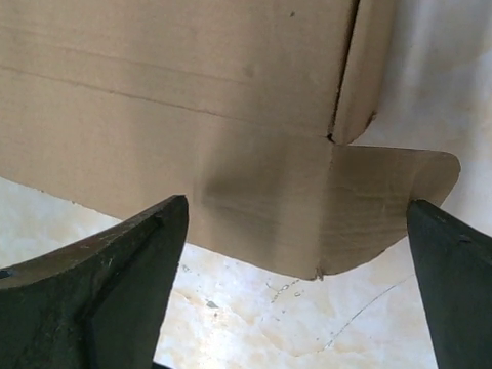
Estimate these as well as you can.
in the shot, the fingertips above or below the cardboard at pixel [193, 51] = Below.
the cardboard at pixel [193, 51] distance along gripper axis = 1.4 inches.
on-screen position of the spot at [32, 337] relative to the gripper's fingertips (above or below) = Below.
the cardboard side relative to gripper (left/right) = Left.
